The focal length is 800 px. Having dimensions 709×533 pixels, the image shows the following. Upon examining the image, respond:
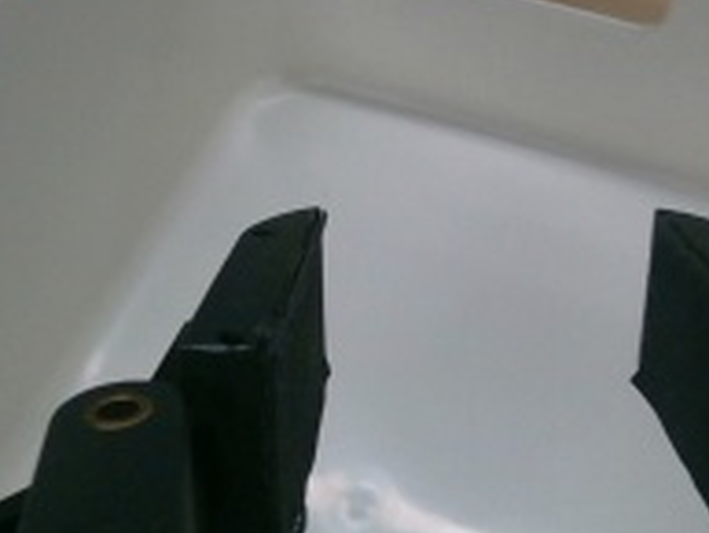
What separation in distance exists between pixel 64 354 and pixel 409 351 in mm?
96

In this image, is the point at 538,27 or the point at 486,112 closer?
the point at 538,27

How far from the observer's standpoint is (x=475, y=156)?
259mm

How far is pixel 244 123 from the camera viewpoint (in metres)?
0.271

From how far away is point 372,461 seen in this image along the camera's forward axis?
215mm

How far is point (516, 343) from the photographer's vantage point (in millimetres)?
226

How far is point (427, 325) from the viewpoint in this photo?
231 mm

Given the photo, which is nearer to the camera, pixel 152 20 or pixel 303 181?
pixel 152 20

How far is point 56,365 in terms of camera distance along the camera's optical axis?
0.229 m

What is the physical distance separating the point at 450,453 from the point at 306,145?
0.112 meters

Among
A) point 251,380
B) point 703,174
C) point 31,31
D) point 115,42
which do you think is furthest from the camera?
point 703,174

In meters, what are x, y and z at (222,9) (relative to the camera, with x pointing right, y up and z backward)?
(-0.041, 0.082, -0.252)

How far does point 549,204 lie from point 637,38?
0.186 ft

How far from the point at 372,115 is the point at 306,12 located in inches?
1.58

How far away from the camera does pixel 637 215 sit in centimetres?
24.4

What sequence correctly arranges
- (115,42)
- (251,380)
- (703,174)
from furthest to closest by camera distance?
(703,174)
(115,42)
(251,380)

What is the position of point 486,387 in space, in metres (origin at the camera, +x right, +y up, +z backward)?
(0.037, -0.033, -0.221)

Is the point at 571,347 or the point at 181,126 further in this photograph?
the point at 181,126

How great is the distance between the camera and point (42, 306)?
22.2 cm

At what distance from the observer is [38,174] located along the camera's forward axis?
0.691 feet

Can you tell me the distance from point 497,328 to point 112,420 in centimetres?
17.2

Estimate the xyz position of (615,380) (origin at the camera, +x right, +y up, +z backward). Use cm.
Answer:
(7.3, -3.2, -21.9)

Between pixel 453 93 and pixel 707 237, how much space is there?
0.181m
